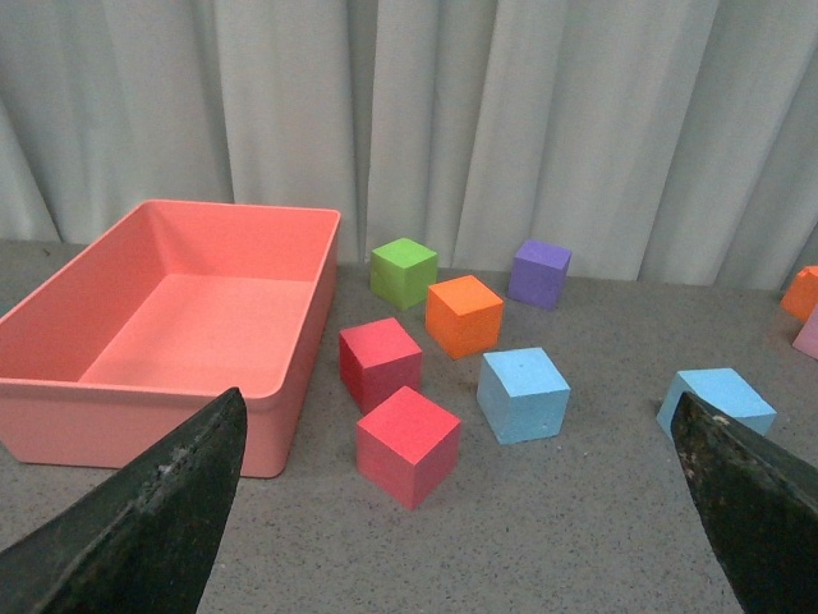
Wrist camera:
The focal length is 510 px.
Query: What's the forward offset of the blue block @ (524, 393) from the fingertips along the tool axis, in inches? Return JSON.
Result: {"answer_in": 10.3}
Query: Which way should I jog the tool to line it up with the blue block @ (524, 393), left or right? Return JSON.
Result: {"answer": "right"}
